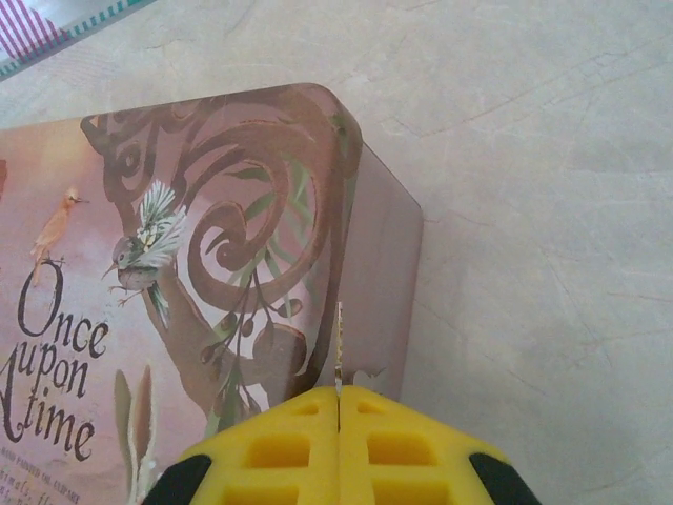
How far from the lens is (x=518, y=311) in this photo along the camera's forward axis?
0.149 m

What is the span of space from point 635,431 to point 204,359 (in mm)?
132

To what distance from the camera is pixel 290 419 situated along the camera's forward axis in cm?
7.6

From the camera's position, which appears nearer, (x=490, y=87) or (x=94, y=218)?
(x=94, y=218)

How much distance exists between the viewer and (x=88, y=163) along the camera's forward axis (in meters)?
0.150

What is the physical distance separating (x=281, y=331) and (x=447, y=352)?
3.25 inches

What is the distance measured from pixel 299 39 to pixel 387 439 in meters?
0.221

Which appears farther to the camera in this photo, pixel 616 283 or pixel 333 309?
pixel 616 283

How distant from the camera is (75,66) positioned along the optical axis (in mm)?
347

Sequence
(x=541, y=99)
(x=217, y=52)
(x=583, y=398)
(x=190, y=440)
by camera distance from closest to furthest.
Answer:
(x=190, y=440)
(x=583, y=398)
(x=541, y=99)
(x=217, y=52)

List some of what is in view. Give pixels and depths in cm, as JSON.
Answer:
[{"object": "key", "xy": [339, 348], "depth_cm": 10.4}]

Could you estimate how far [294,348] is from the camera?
0.099 meters

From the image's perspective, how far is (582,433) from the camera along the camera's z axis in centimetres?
13.3

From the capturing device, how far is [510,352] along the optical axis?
0.148 metres

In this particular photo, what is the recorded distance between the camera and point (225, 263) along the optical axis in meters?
0.114

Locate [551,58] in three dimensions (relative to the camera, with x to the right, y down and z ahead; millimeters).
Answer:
(88, -78, 163)

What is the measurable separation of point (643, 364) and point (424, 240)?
0.084 m

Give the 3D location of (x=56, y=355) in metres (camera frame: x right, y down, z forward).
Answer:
(-0.092, 0.034, 0.136)
